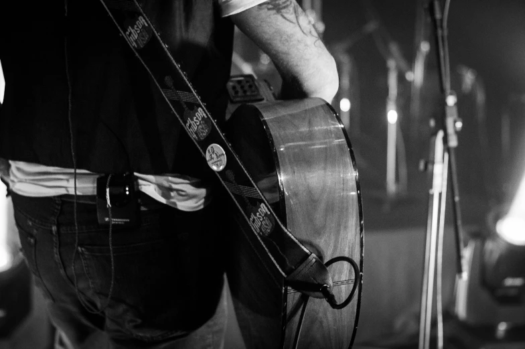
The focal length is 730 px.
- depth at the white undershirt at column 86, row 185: 116 cm
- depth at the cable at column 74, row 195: 117 cm
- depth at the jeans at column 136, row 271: 118 cm
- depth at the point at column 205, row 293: 125 cm
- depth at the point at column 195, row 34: 114 cm
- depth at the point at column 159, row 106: 117 cm
